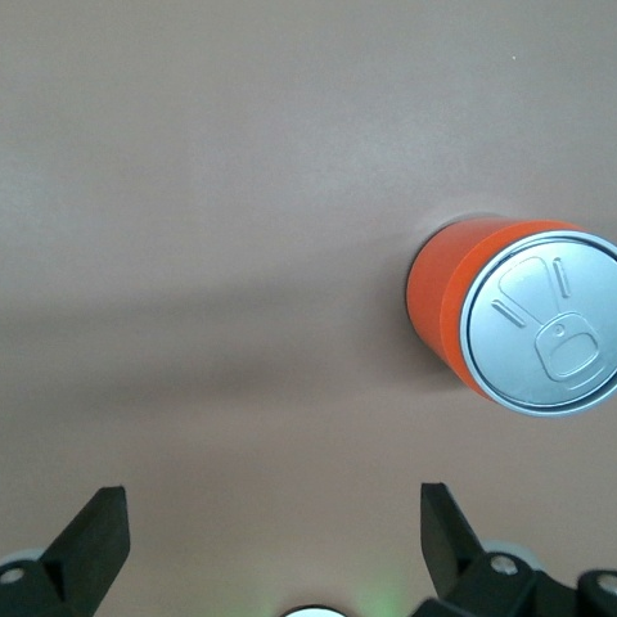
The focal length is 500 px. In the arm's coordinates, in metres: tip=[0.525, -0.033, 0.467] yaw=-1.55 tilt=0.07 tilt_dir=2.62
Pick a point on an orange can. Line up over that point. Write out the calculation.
Orange can: pixel (528, 315)
Spot straight below the gripper: (309, 291)
Offset right in the picture ≈ 0.193 m
Offset up in the picture ≈ 0.006 m (measured in the arm's xy plane; from this camera angle, the point appears below the landing spot)
Picture right, in the arm's axes = (cos(yaw), sin(yaw)) = (cos(-1.55), sin(-1.55)) = (0.021, -1.000)
Picture up, in the arm's axes = (-sin(yaw), cos(yaw)) = (1.000, 0.021)
Move = offset right × picture right + offset up × picture up = 0.193 × (0.021, -1.000) + 0.006 × (1.000, 0.021) = (0.010, -0.193) m
New position = tip + move = (0.525, -0.033) + (0.010, -0.193) = (0.535, -0.226) m
Length of the move = √(0.010² + (-0.193)²) = 0.193 m
Already lined up (within 0.02 m)? 0.193 ≥ 0.02, so no
